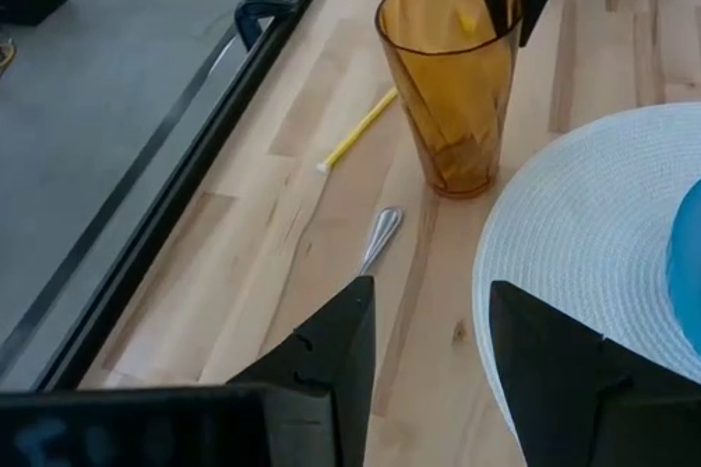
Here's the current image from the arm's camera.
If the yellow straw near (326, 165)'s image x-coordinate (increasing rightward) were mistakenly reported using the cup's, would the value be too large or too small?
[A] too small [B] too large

B

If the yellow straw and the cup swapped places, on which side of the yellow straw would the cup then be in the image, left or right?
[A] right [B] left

B

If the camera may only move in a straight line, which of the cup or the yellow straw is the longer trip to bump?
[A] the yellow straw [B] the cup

A

